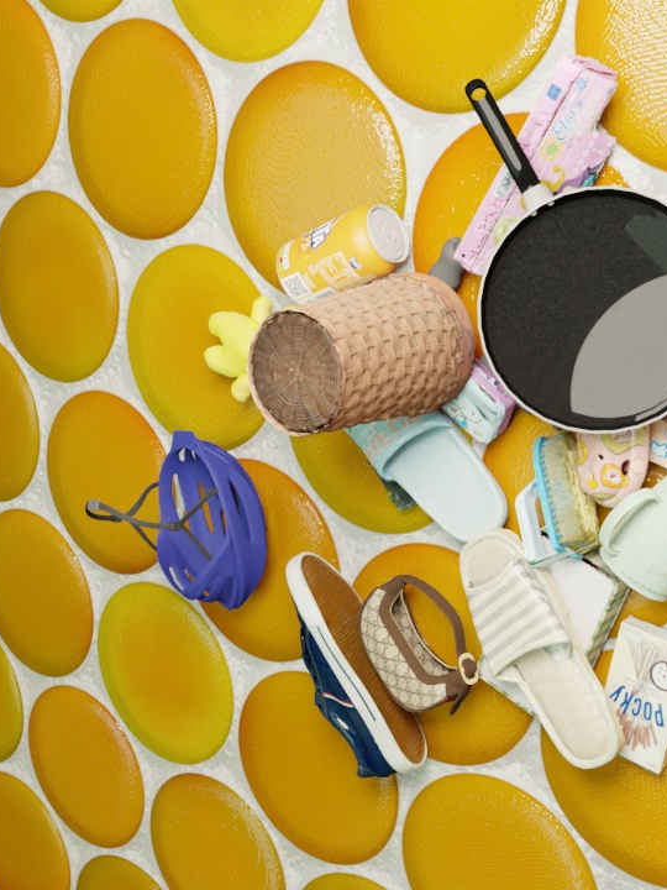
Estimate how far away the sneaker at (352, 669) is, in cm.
138.9
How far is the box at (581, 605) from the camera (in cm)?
122.9
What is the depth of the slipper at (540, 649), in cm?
119.0
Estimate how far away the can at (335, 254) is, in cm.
126.6
